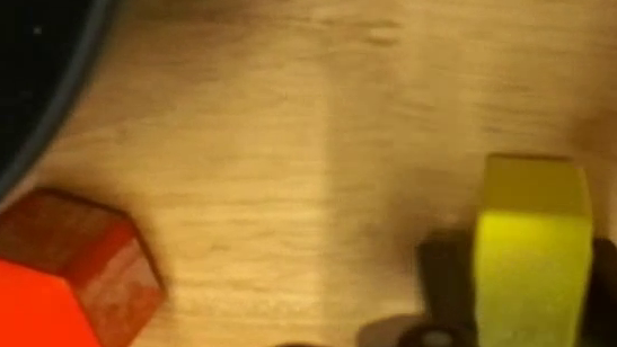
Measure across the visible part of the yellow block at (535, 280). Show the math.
Real size ≈ 2.0 cm
Endpoints: (473, 277), (588, 284)
Apparent size = sqrt((588 - 473)^2 + (284 - 277)^2) = 115 px
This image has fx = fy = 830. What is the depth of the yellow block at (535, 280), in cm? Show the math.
Depth = focal length * real size / apparent size = 830 * 2.0 / 115 = 14.4 cm
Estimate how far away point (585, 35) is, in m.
0.156
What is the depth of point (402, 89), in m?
0.165
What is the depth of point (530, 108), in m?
0.163
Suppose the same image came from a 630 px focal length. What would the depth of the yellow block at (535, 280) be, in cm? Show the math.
Depth = focal length * real size / apparent size = 630 * 2.0 / 115 = 11.0 cm
